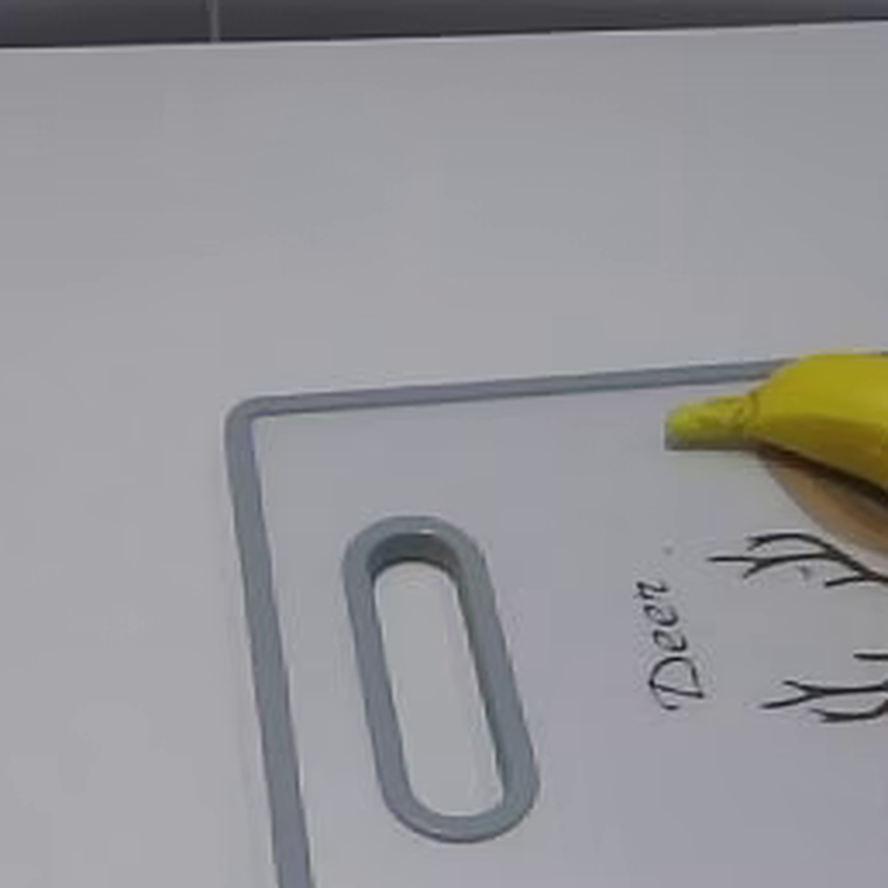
To shove the board near 734,690 toward the middle of the image, which side of it do you press on, right or left?
right
Someone sharing the camera's viewpoint is told to glance toward the board near 734,690. With 12 o'clock straight ahead, should they glance nearer 9 o'clock or 3 o'clock?
3 o'clock
